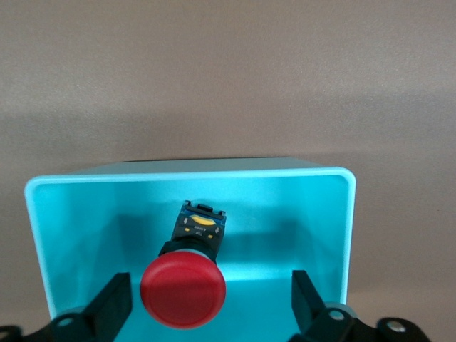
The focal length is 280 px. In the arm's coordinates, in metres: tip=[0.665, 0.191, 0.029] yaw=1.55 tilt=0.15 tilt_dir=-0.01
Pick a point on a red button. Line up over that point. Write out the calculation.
Red button: at (182, 284)
Spot straight below the gripper: (212, 278)
Offset right in the image: about -0.010 m
Offset up in the image: about 0.024 m, ignoring height (the point only appears below the landing spot because of the viewpoint)
Image right, in the arm's axes = (cos(yaw), sin(yaw)) = (cos(1.55), sin(1.55)) = (0.021, 1.000)
Image up, in the arm's axes = (-sin(yaw), cos(yaw)) = (-1.000, 0.021)
Move = offset right * image right + offset up * image up = -0.010 * (0.021, 1.000) + 0.024 * (-1.000, 0.021) = (-0.024, -0.009) m
Goal = tip + move = (0.665, 0.191) + (-0.024, -0.009) = (0.641, 0.182) m
Distance to move = sqrt((-0.024)^2 + (-0.009)^2) = 0.026 m
Lined up before the move (within 0.02 m)? 0.026 >= 0.02, so no
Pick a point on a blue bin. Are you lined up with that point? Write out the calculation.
Blue bin: at (102, 220)
Spot straight below the gripper: (212, 278)
Offset right in the image: about -0.071 m
Offset up in the image: about 0.031 m
Image right, in the arm's axes = (cos(yaw), sin(yaw)) = (cos(1.55), sin(1.55)) = (0.021, 1.000)
Image up, in the arm's axes = (-sin(yaw), cos(yaw)) = (-1.000, 0.021)
Move = offset right * image right + offset up * image up = -0.071 * (0.021, 1.000) + 0.031 * (-1.000, 0.021) = (-0.032, -0.070) m
Goal = tip + move = (0.665, 0.191) + (-0.032, -0.070) = (0.633, 0.121) m
Distance to move = sqrt((-0.032)^2 + (-0.070)^2) = 0.077 m
Lined up (within 0.02 m)? 0.077 >= 0.02, so no
